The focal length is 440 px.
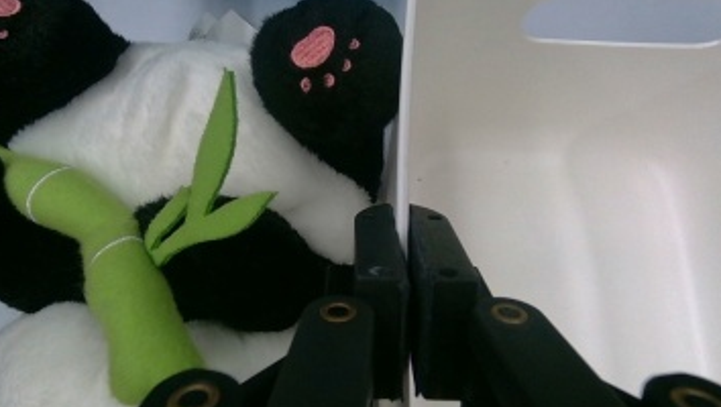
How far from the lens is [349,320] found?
0.066 m

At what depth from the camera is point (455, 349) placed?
0.074 meters

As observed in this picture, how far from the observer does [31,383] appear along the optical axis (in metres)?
0.116

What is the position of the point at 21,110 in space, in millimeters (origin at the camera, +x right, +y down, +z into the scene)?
(-114, -31, 145)

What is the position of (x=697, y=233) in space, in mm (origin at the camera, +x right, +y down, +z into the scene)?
(164, 14, 217)

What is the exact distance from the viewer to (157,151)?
135 mm

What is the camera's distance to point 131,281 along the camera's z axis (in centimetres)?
11.3

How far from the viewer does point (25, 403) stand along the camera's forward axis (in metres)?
0.113

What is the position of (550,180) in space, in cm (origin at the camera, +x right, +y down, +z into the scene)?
(9.7, -1.2, 22.9)

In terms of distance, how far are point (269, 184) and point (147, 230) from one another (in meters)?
0.039

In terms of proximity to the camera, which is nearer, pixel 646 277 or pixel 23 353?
pixel 23 353

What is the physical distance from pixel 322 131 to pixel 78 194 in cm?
7.5

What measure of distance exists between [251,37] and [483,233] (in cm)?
18.0

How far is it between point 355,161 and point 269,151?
0.031 metres

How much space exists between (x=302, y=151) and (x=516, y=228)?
12.3cm

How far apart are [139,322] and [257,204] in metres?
0.041

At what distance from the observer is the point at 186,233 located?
4.52 inches

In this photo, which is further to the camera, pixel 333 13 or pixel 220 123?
pixel 333 13

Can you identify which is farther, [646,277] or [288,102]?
[646,277]

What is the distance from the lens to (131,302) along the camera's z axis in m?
0.109

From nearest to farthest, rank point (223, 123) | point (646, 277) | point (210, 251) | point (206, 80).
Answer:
point (223, 123), point (210, 251), point (206, 80), point (646, 277)

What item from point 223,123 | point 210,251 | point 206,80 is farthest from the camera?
point 206,80

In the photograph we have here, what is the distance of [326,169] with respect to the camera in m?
0.157
